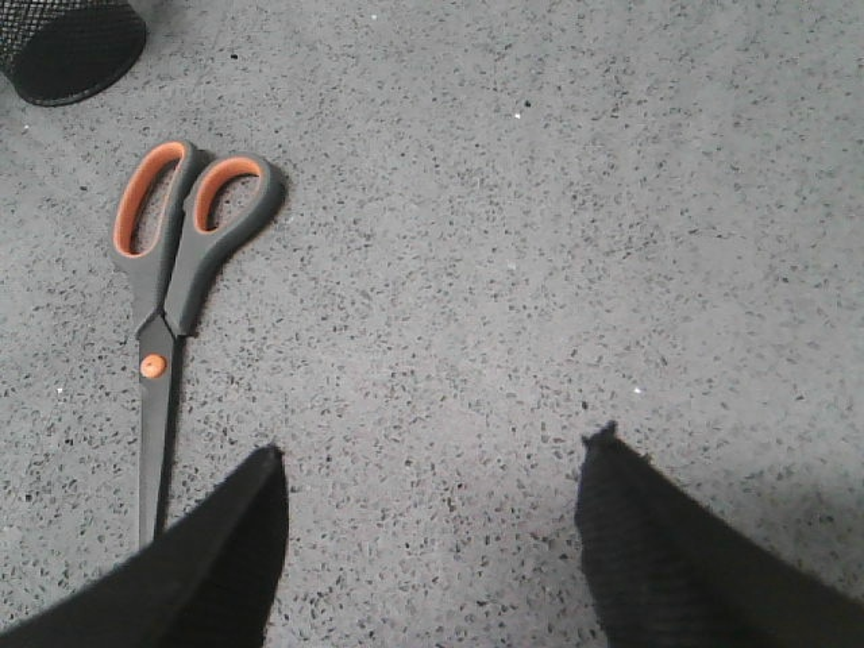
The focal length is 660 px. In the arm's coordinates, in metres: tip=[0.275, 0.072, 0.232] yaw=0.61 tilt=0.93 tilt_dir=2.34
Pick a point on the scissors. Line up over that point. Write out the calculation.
Scissors: pixel (172, 273)
Going straight down, the gripper lands at: (517, 591)
Gap right in the image ≈ -0.139 m
Gap up in the image ≈ 0.136 m
Image right, in the arm's axes = (cos(yaw), sin(yaw)) = (cos(0.61), sin(0.61)) = (0.820, 0.573)
Image up, in the arm's axes = (-sin(yaw), cos(yaw)) = (-0.573, 0.820)
Move = gap right * image right + gap up * image up = -0.139 * (0.820, 0.573) + 0.136 * (-0.573, 0.820) = (-0.192, 0.032) m
New position = tip + move = (0.275, 0.072) + (-0.192, 0.032) = (0.083, 0.104) m
Distance to move = sqrt((-0.192)^2 + 0.032^2) = 0.195 m
Already lined up (within 0.02 m)? 0.195 >= 0.02, so no
